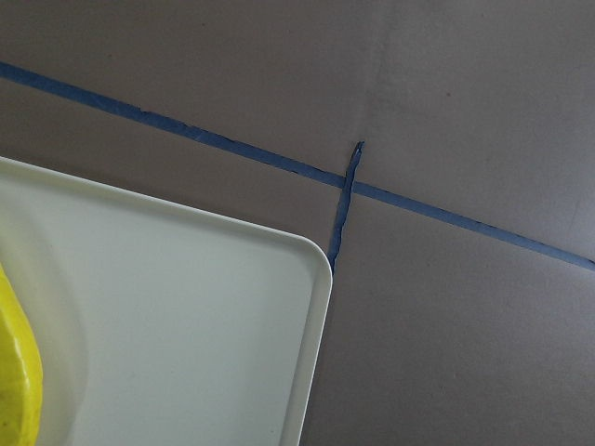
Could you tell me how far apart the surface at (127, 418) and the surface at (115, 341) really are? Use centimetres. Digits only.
5.3
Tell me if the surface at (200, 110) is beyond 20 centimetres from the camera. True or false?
true
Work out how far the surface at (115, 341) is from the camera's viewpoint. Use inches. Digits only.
11.5
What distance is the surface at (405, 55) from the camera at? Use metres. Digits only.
0.384
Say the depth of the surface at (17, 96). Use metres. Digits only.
0.280
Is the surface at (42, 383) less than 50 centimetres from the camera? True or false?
true
